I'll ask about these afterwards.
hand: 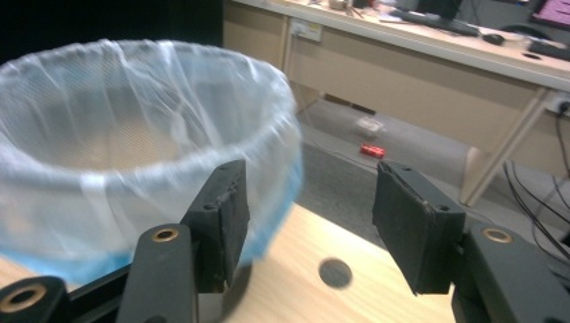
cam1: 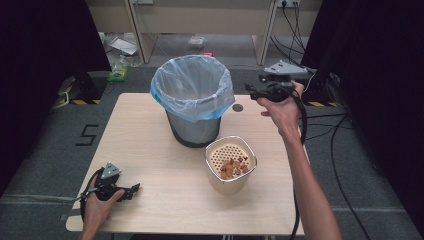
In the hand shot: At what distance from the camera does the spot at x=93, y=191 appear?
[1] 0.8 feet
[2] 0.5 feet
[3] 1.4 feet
[2]
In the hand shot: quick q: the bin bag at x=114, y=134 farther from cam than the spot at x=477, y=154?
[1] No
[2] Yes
[1]
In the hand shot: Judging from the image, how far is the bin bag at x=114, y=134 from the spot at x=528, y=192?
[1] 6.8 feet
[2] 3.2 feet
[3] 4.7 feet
[1]
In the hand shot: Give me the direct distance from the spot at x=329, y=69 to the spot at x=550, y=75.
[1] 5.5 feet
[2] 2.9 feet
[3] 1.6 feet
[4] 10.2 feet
[2]
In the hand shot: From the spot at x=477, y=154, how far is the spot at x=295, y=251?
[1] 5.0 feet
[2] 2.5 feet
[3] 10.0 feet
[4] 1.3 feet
[1]
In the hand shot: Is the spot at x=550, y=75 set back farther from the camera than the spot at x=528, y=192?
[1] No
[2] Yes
[1]
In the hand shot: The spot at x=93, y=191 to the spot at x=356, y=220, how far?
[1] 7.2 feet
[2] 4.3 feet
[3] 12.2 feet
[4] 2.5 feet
[2]
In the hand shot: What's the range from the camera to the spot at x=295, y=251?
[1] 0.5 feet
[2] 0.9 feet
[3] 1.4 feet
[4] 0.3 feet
[3]
